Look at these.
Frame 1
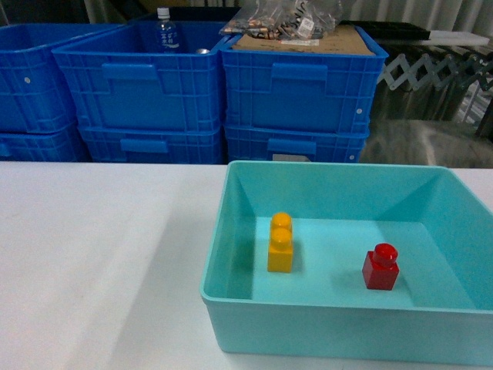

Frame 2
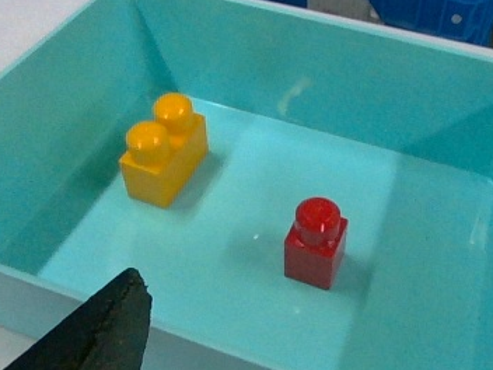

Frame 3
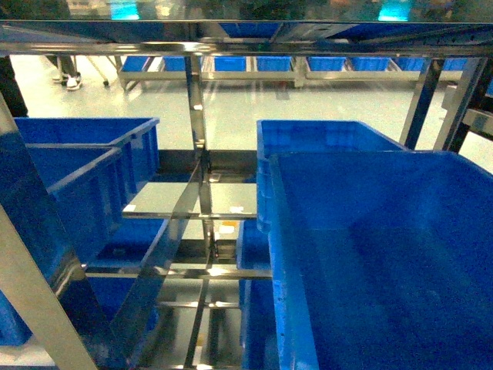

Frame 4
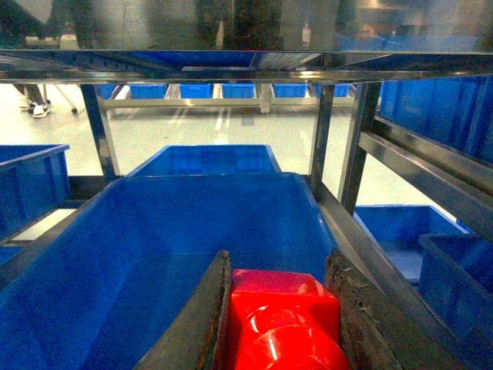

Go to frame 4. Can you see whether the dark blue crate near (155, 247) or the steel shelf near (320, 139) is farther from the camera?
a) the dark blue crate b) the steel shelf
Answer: b
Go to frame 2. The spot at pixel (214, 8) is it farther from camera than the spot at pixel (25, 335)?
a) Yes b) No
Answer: a
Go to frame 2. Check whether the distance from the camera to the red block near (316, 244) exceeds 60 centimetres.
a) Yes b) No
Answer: b
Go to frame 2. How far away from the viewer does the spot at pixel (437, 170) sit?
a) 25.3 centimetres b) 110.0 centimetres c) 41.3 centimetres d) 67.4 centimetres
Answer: c
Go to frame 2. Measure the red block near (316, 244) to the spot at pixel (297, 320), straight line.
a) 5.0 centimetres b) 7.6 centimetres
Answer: a
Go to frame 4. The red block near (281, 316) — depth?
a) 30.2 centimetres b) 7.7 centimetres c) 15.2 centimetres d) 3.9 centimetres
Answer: b
